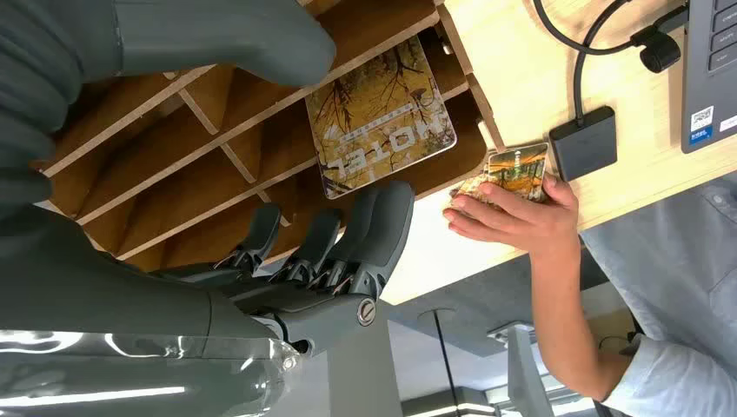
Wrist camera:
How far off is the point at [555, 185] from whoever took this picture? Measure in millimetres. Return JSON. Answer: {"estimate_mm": 341}
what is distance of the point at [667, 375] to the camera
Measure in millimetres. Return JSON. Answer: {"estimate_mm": 383}
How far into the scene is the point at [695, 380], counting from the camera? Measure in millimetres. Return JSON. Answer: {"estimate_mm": 375}
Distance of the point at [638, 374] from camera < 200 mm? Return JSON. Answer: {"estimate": false}
